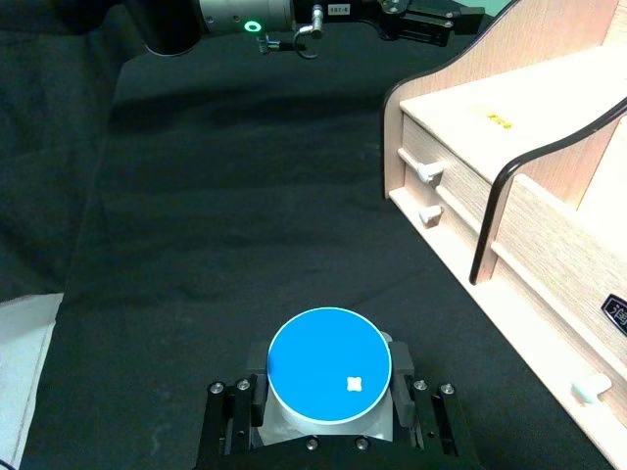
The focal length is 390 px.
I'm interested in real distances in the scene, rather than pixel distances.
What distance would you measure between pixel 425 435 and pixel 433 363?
0.338 ft

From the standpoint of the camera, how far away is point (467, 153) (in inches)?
8.50

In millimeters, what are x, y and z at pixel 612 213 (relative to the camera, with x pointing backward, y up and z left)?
(-203, 11, -160)

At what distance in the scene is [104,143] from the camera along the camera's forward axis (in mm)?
455

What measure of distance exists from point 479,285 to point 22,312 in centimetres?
138.4

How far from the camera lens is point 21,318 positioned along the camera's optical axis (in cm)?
116.3

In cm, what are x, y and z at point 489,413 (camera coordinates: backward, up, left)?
(-19.7, -9.2, -9.2)

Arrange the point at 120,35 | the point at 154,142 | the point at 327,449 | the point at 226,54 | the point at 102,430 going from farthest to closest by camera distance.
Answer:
the point at 120,35 > the point at 226,54 > the point at 154,142 > the point at 102,430 > the point at 327,449

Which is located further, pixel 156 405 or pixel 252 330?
pixel 252 330

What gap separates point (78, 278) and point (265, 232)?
151 millimetres

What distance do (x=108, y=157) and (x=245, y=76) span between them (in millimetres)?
225

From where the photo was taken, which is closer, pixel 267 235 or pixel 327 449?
pixel 327 449

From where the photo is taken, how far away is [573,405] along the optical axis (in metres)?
0.188

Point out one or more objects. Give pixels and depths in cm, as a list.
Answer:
- container (330, 365): 14.8 cm

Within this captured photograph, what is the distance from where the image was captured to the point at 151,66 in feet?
2.038

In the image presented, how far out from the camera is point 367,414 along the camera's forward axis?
0.139 metres

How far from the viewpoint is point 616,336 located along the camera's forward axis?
15.7cm

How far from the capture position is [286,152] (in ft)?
1.288
